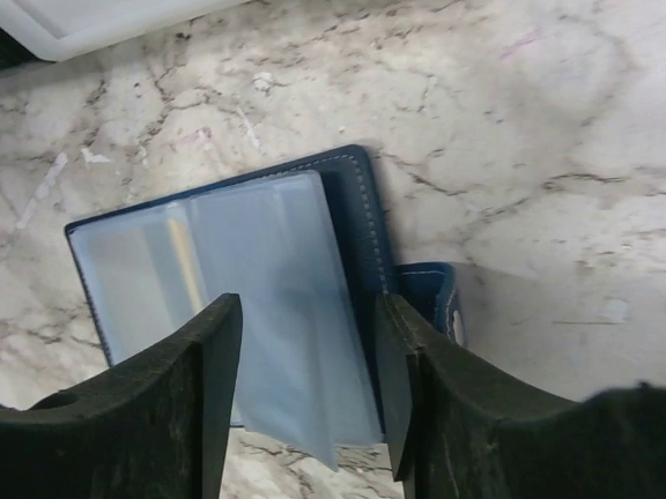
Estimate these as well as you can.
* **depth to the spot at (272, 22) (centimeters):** 16.3
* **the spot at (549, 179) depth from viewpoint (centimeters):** 13.7
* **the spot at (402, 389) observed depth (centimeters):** 10.6
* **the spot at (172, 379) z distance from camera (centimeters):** 8.6
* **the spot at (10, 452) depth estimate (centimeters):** 4.6
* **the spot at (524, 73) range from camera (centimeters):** 13.3
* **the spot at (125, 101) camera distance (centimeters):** 20.2
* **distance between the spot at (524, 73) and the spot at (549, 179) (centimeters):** 2.9
